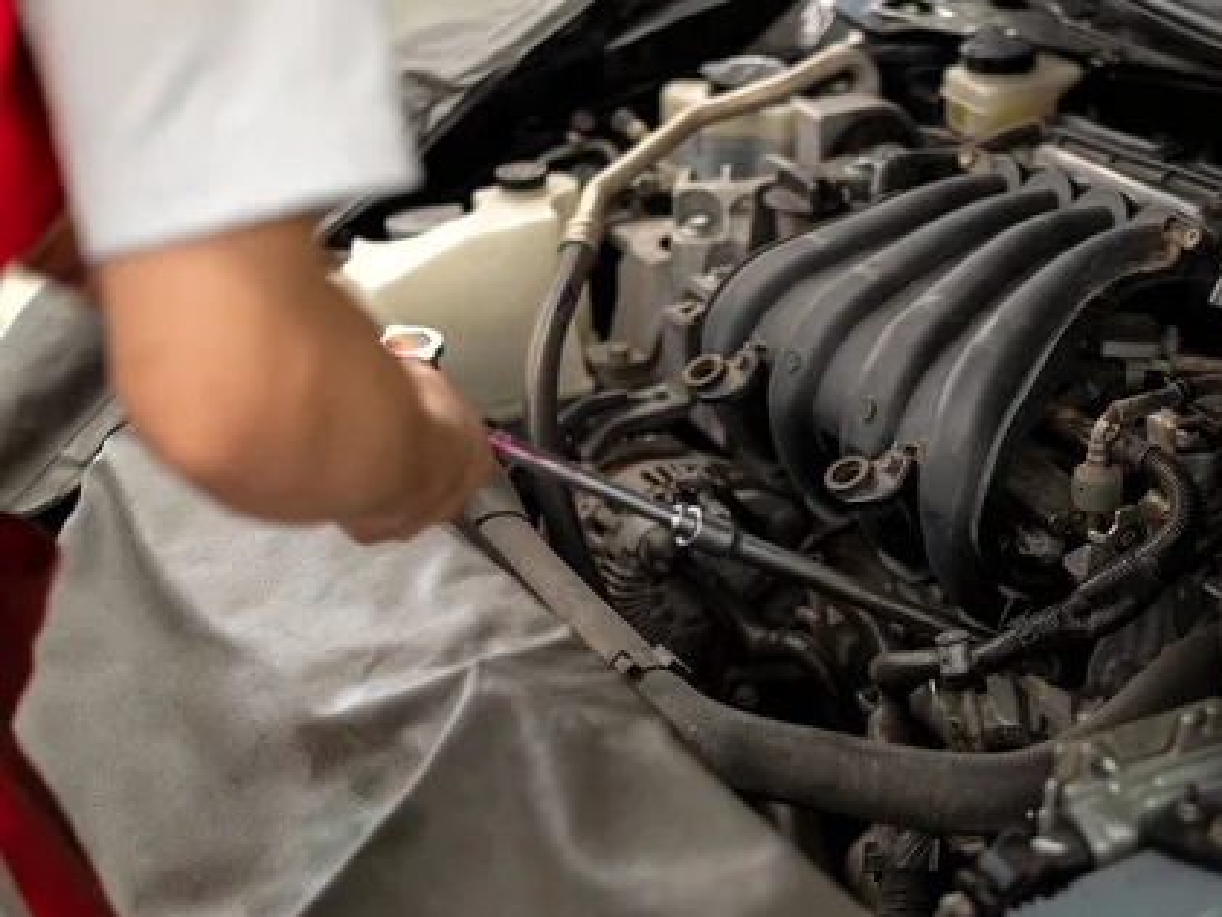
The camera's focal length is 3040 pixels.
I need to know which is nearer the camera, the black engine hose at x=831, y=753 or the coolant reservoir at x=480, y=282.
The closer one is the black engine hose.
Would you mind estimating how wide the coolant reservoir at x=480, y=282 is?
That'd be about 17.3 cm.
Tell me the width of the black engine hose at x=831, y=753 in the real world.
roughly 3.9 cm
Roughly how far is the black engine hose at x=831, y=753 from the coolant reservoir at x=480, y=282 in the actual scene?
I'd say 64.7 cm.
